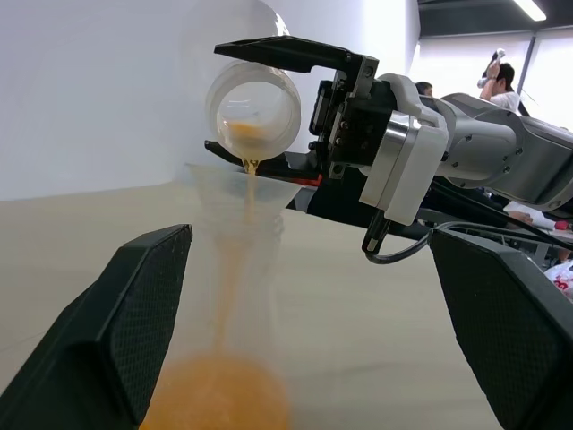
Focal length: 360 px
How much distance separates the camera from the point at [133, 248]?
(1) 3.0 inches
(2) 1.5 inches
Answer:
(1) 3.0 inches
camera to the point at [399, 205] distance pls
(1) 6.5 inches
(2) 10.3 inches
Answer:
(1) 6.5 inches
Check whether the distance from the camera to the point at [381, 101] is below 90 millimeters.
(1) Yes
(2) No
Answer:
(2) No
